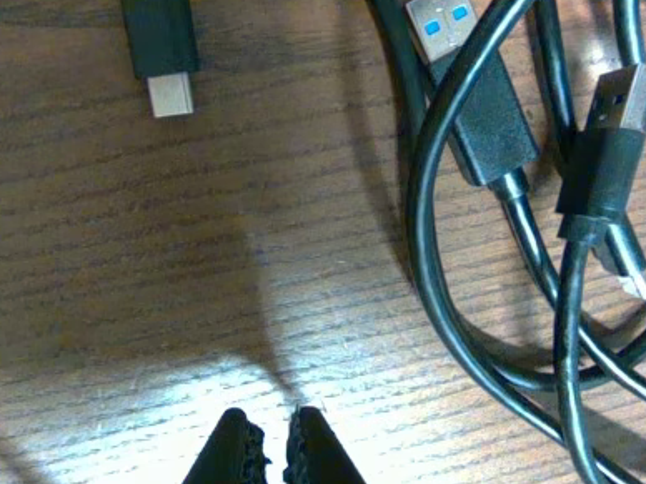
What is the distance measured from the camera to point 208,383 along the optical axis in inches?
4.37

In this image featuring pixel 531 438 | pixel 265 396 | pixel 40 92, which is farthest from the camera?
pixel 531 438

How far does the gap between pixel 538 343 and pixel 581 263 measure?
0.102ft

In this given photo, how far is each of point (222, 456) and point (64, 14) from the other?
0.080 metres

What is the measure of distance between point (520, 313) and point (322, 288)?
0.159 ft

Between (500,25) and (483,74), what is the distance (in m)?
0.010

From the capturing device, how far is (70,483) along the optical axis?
4.18 inches

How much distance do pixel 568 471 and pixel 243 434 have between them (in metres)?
0.099

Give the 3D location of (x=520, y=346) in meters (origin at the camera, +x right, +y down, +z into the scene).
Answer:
(0.046, 0.025, 0.131)

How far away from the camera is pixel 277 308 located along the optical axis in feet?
0.370

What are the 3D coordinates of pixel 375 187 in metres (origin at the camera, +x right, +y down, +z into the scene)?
(0.011, -0.011, 0.114)

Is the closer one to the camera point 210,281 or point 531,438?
point 210,281

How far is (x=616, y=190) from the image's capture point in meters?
0.104

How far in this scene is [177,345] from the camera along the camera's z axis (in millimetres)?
108

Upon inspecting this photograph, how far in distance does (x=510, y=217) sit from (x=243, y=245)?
5.8 cm

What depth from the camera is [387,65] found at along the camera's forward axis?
111 mm

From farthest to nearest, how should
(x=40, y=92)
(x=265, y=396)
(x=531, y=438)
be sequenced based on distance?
(x=531, y=438) > (x=265, y=396) > (x=40, y=92)

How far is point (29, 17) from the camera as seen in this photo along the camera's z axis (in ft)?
0.299

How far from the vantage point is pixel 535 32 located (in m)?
0.119

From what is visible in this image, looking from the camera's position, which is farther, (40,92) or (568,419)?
(568,419)

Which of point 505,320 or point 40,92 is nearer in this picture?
point 40,92

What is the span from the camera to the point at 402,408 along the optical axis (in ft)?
0.410

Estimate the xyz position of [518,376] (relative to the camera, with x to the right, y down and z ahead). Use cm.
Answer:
(4.4, 3.1, 12.8)
